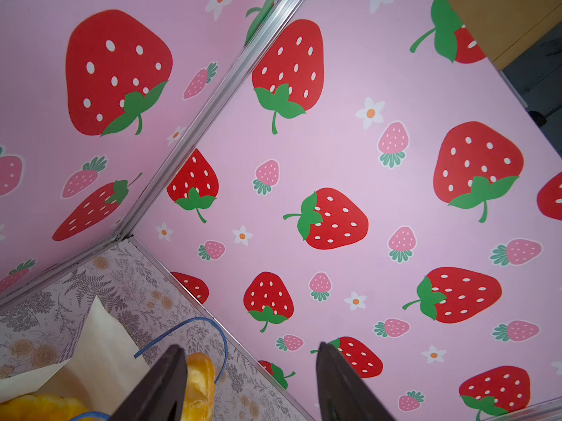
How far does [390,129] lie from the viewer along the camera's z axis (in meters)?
0.57

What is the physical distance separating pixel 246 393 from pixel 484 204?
77.4 cm

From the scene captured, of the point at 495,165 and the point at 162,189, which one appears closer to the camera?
the point at 495,165

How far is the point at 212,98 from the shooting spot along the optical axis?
57.1cm

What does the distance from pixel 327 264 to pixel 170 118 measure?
1.737ft

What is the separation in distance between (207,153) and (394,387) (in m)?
0.87

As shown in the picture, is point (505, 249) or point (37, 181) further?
point (505, 249)

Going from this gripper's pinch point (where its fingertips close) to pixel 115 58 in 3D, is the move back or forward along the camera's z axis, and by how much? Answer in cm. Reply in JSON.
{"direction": "forward", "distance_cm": 17.8}

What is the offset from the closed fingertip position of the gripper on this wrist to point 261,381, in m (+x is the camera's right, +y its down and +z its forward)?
(-0.057, 0.471, 0.660)

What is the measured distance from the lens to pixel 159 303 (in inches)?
25.51

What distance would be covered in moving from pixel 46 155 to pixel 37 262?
323 millimetres

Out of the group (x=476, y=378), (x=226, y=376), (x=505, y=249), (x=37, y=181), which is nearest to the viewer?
(x=37, y=181)

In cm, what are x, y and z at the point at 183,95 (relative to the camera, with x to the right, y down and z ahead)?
(-19.9, -21.7, 46.4)

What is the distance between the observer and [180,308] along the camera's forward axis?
2.276 feet

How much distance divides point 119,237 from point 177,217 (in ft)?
0.70

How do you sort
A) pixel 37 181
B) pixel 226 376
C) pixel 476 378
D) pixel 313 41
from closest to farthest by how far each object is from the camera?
pixel 37 181
pixel 313 41
pixel 226 376
pixel 476 378

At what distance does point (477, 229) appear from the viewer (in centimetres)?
60.7

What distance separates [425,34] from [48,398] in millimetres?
862

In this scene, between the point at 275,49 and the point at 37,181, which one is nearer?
the point at 37,181

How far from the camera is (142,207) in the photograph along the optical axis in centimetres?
68.8

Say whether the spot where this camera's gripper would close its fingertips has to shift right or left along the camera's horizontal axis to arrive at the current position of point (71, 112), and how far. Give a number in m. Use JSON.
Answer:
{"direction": "left", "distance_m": 0.252}

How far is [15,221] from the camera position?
1.032 ft

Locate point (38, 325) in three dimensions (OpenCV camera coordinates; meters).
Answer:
(-0.494, 0.218, 0.418)

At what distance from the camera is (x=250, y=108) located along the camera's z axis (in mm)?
592

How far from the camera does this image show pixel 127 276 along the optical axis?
628mm

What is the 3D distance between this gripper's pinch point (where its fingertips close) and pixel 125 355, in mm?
328

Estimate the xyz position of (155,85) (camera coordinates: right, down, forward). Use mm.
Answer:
(-205, -190, 367)
